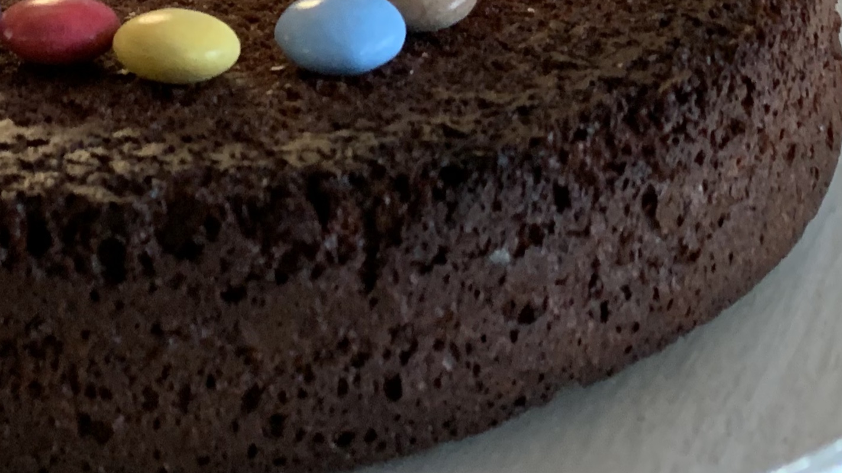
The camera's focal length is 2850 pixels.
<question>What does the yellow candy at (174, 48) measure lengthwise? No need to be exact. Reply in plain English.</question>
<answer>Roughly 14 mm at its longest.</answer>
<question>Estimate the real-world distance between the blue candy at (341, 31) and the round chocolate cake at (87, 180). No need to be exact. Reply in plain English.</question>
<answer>It comes to 40 mm.</answer>
